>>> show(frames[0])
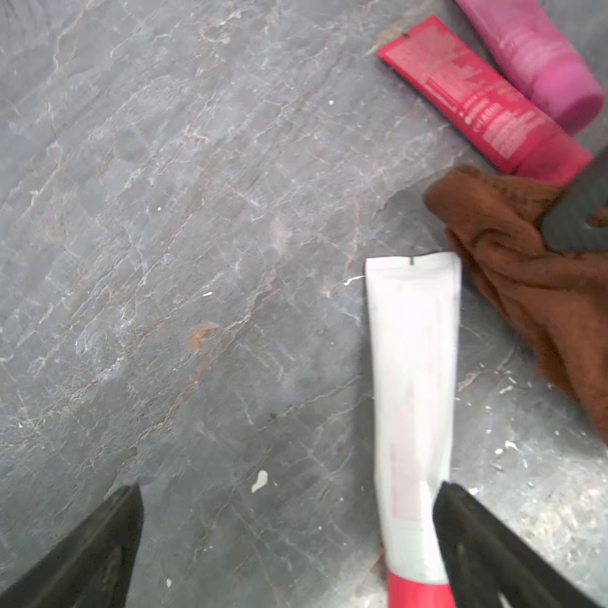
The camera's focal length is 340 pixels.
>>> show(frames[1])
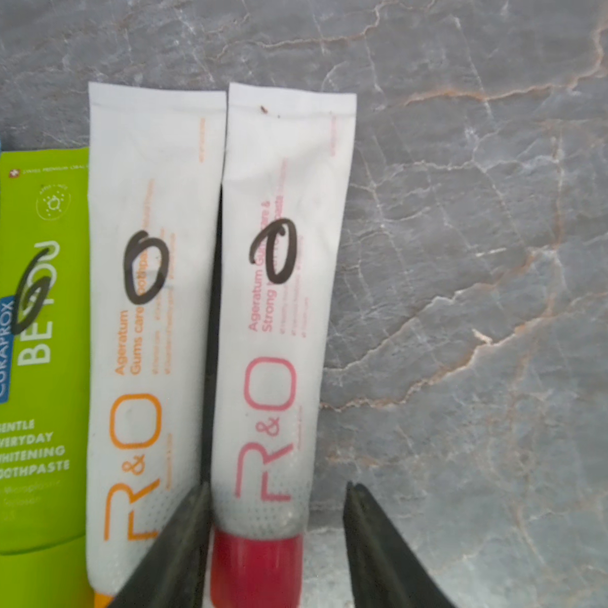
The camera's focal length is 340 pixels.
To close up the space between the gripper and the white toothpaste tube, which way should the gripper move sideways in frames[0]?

Right

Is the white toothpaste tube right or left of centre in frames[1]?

Left

